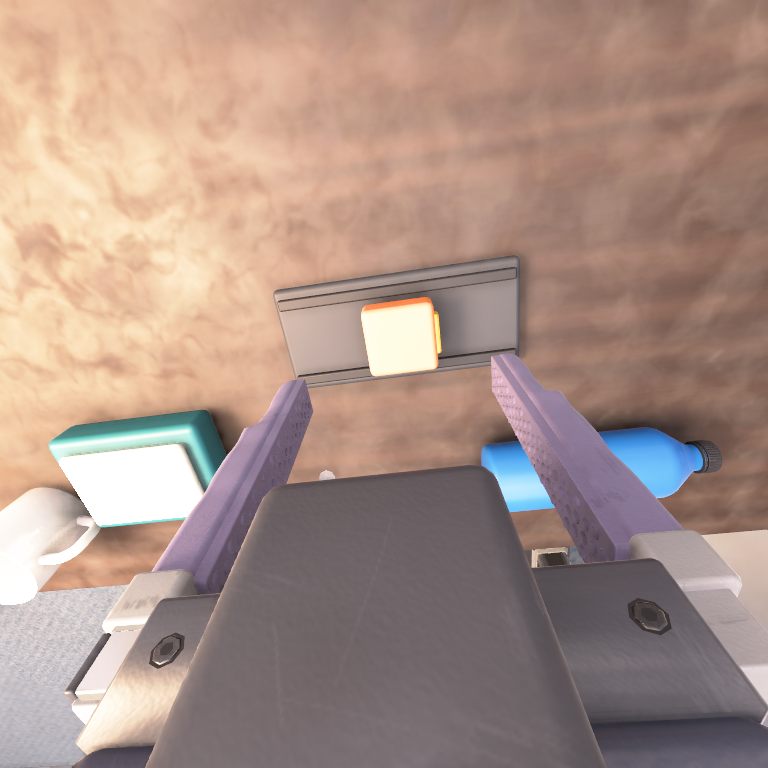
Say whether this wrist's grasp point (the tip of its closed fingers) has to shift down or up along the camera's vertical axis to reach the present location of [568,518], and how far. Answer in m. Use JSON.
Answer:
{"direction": "down", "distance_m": 0.033}

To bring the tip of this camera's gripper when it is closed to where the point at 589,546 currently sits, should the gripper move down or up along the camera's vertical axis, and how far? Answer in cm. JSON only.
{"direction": "down", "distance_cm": 3.5}

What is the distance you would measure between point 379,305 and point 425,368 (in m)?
0.067

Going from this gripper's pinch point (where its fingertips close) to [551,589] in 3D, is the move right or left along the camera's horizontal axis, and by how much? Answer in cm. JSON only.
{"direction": "right", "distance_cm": 1.8}

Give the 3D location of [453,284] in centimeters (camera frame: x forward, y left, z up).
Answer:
(32.6, -6.0, 8.6)

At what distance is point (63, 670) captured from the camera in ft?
6.283

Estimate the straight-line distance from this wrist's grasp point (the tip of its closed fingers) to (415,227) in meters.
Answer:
0.205

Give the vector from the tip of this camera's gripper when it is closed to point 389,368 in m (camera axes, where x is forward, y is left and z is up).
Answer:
(0.159, 0.002, 0.014)

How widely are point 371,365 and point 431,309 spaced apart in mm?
70

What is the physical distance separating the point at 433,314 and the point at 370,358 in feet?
0.212

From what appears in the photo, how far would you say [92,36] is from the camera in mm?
272

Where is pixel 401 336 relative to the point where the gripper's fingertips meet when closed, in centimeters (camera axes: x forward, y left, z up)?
(14.7, -0.8, 4.0)

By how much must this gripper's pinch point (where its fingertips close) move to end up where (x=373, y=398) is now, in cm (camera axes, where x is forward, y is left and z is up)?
(22.7, 1.8, -1.5)

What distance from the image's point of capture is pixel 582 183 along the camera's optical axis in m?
0.307

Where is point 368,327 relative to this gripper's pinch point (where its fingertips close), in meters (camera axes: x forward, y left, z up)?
(0.144, 0.019, 0.047)

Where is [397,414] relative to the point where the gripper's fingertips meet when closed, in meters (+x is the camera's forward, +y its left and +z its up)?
(0.235, -0.008, -0.032)

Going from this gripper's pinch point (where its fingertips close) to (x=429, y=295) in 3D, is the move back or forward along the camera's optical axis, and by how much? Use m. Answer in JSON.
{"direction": "forward", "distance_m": 0.167}

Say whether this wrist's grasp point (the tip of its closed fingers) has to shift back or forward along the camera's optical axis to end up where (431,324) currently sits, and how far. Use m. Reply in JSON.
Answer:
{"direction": "forward", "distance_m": 0.142}

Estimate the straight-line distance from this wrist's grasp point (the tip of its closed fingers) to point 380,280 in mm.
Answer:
187

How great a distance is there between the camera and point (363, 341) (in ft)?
1.167
